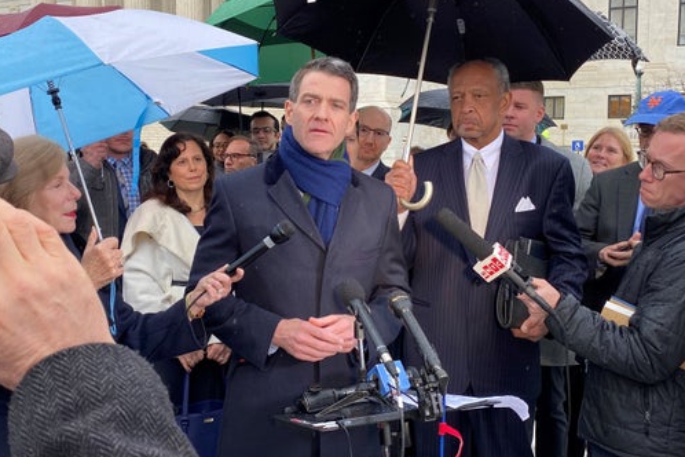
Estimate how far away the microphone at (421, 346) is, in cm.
192.4
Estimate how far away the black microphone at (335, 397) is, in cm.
215.4
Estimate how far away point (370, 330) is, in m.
2.100
